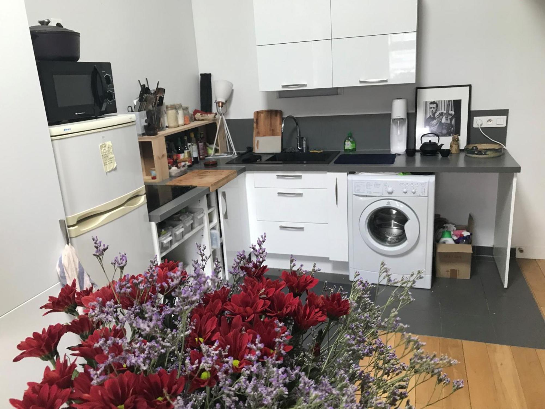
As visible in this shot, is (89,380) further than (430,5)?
No

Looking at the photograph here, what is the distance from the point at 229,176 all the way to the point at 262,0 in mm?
1301

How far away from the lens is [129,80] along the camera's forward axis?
9.85 feet

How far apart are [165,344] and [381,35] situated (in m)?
2.91

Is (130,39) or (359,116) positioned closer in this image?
(130,39)

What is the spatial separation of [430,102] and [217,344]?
3247mm

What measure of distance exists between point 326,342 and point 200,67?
11.5 ft

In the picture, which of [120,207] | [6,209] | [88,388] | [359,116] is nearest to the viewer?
[88,388]

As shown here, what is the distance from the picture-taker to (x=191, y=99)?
380cm

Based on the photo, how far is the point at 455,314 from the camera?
2.81 m

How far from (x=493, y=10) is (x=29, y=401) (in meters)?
3.59

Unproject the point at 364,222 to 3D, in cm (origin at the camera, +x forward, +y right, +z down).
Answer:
(309, 65, 13)

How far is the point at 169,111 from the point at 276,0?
3.65ft

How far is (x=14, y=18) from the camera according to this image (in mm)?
1450

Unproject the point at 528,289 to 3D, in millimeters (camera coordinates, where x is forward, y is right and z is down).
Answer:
(3023, 1772, 586)

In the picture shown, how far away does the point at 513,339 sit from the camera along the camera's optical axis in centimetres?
252

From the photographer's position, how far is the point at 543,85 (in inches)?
123

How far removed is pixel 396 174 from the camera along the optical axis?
9.83 feet

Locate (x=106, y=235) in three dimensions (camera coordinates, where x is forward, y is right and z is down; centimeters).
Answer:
(187, -71, 13)

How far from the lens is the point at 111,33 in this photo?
282cm

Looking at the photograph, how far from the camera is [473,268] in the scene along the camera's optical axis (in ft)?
11.1

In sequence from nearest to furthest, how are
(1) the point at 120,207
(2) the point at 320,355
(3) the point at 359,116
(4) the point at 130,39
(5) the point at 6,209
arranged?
(2) the point at 320,355 → (5) the point at 6,209 → (1) the point at 120,207 → (4) the point at 130,39 → (3) the point at 359,116

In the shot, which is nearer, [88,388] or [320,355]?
[88,388]
